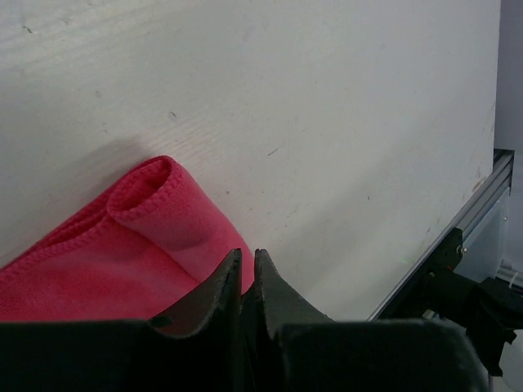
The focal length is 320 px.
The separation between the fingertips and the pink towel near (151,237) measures 5.8cm.
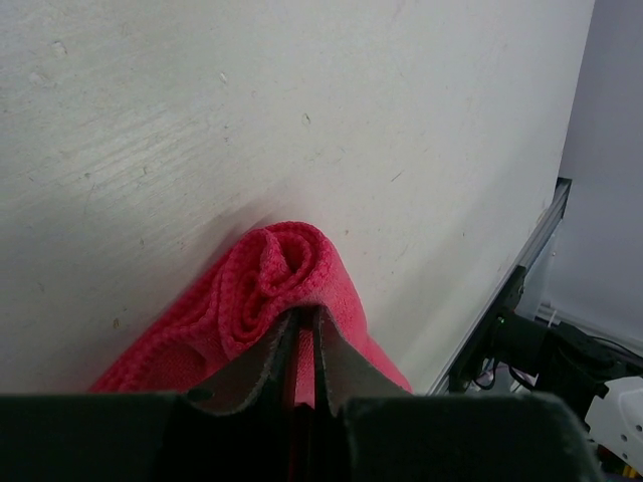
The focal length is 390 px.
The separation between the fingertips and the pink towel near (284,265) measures 1.9cm.
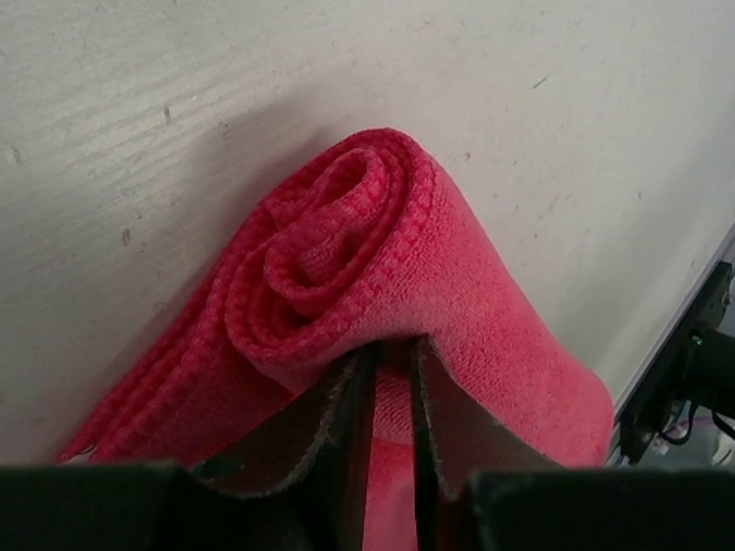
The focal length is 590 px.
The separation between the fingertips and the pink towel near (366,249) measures 3.3cm.
